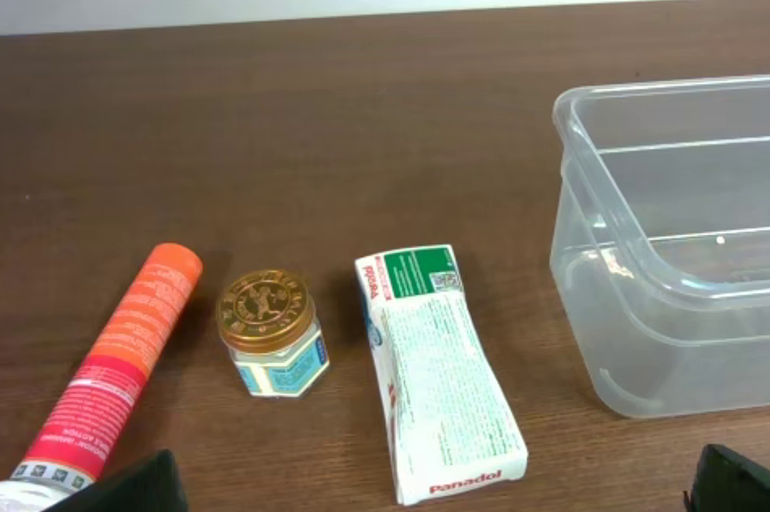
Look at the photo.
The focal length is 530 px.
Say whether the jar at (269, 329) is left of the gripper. Yes.
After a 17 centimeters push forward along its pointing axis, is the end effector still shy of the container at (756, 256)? Yes.
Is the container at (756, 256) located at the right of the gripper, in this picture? Yes.
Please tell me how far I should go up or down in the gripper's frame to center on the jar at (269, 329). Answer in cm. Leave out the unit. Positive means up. -3.7
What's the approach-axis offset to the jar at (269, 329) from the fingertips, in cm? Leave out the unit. 11.6
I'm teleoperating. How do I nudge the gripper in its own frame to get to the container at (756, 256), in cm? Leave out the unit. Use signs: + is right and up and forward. (18.7, -4.7, 22.0)
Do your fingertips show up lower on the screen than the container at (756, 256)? Yes.
